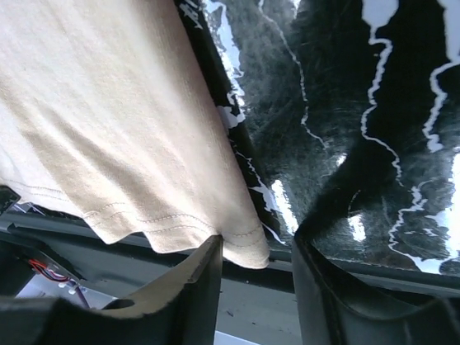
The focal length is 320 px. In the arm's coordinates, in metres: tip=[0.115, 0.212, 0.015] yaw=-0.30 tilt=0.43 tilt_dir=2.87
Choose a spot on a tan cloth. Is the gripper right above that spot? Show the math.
Tan cloth: at (110, 135)
Spot straight below the gripper: (256, 243)
Error right in the image ≈ -0.067 m
Error up in the image ≈ 0.042 m
Image right, in the arm's axes = (cos(yaw), sin(yaw)) = (cos(-0.30), sin(-0.30)) = (0.955, -0.296)
Image up, in the arm's axes = (-sin(yaw), cos(yaw)) = (0.296, 0.955)
Move = error right × image right + error up × image up = -0.067 × (0.955, -0.296) + 0.042 × (0.296, 0.955) = (-0.052, 0.060) m
New position = tip + move = (0.115, 0.212) + (-0.052, 0.060) = (0.063, 0.272) m
Distance to move = √((-0.052)² + 0.060²) = 0.079 m
Lined up (within 0.02 m)? 0.079 ≥ 0.02, so no
